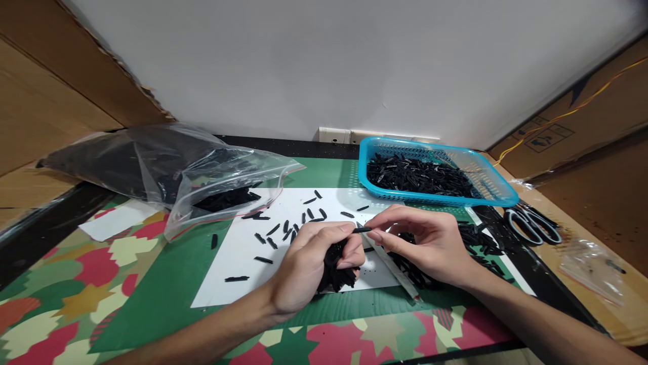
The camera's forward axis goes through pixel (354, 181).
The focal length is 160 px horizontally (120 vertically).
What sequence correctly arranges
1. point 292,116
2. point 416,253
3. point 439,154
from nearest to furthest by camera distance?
point 416,253, point 292,116, point 439,154

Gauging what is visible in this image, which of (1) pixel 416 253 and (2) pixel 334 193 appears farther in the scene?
(2) pixel 334 193

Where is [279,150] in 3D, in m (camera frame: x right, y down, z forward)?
(-0.180, -0.098, 0.391)

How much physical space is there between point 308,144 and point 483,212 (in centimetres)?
46.4

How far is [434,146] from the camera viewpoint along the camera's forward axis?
0.41 meters

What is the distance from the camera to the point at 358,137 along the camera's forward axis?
448mm

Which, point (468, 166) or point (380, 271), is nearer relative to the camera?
point (380, 271)

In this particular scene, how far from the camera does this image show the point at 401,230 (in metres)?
0.22

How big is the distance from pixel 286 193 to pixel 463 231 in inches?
13.09

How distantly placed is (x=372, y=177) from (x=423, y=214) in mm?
172

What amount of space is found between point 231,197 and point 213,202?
2.3 centimetres

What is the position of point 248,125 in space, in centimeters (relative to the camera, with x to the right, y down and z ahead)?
(-25.4, -17.8, 38.9)

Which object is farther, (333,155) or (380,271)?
(333,155)

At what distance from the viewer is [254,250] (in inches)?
8.78

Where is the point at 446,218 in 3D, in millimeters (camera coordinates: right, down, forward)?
(97, 51, 171)

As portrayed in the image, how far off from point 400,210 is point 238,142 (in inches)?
17.36

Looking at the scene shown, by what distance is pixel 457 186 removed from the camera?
0.36 metres

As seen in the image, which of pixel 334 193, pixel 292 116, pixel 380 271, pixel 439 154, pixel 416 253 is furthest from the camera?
pixel 439 154

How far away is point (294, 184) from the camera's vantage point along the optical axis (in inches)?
12.79

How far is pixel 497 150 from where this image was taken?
19.72 inches

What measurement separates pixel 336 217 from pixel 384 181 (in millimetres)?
129

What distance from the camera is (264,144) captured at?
1.331 ft

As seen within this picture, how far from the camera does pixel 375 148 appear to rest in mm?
397
